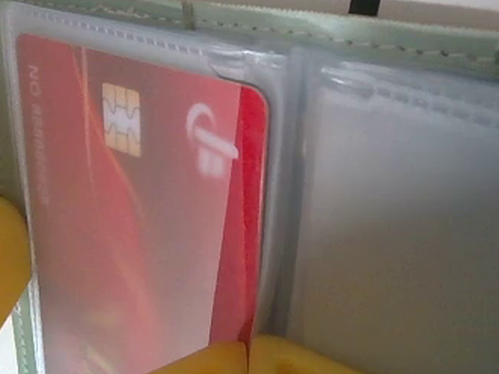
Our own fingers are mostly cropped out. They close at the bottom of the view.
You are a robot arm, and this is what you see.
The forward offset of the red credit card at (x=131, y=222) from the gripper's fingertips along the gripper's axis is 2cm.
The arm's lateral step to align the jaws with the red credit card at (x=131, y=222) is 2cm to the left.
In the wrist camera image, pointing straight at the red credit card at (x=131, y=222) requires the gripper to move up.
